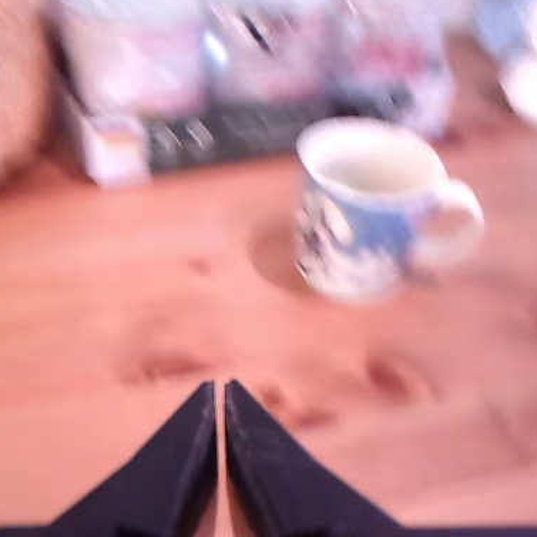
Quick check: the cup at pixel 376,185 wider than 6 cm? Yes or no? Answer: yes
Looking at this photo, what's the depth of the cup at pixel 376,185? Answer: Looks like 42.5 cm.
